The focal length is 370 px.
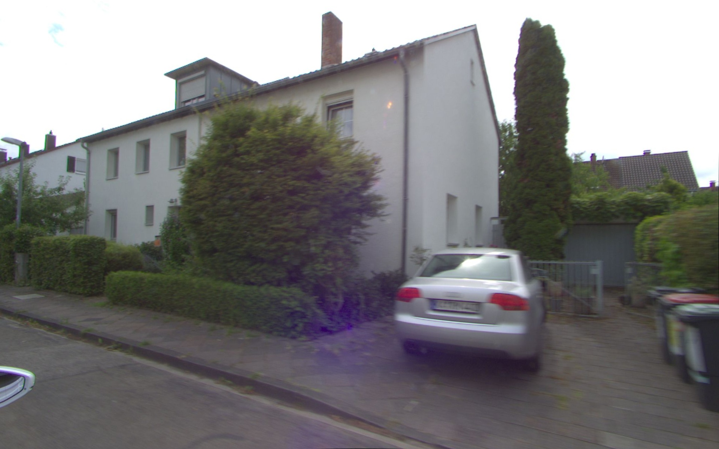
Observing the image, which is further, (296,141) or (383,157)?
(383,157)

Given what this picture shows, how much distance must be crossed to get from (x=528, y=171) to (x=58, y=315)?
12.5 m

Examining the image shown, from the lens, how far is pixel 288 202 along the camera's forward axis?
615 cm

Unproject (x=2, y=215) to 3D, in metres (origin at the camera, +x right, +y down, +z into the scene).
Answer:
(-13.34, -0.57, 13.72)

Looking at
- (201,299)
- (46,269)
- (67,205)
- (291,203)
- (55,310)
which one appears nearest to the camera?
(291,203)

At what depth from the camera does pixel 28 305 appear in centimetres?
819

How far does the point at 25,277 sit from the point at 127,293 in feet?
22.3

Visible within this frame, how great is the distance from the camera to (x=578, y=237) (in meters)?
13.5

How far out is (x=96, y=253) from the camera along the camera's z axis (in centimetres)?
962

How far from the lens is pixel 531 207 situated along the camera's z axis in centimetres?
1149

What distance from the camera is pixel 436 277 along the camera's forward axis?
4640 millimetres

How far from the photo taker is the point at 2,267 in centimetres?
1239

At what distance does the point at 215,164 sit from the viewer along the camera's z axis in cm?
670

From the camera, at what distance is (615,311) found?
8227 mm

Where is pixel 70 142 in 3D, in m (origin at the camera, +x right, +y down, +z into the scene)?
(-22.32, -6.62, 28.38)

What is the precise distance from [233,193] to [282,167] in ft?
3.41

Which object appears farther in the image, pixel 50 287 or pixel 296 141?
pixel 50 287

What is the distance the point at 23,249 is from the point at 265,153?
38.1 feet

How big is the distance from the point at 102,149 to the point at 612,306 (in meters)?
20.7

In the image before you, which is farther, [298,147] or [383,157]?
[383,157]

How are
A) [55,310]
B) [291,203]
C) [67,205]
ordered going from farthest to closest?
[67,205] → [55,310] → [291,203]

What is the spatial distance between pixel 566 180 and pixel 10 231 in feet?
58.9

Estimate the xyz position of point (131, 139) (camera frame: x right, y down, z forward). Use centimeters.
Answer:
(-988, -383, 1588)
